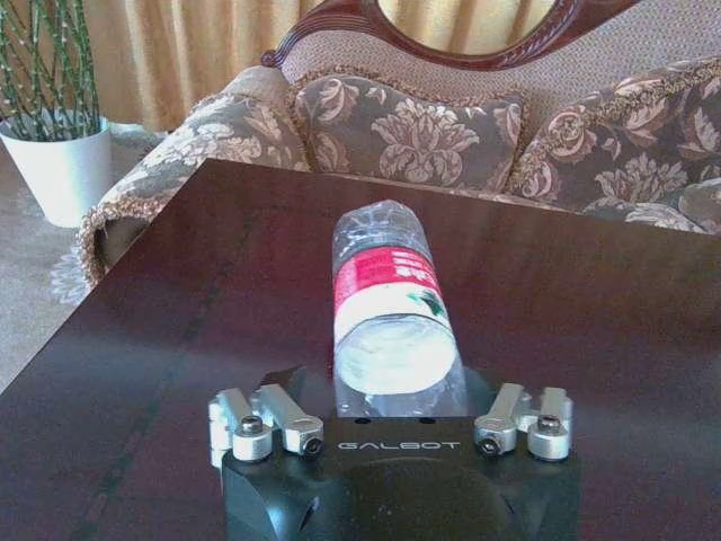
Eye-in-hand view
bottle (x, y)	[389, 298]
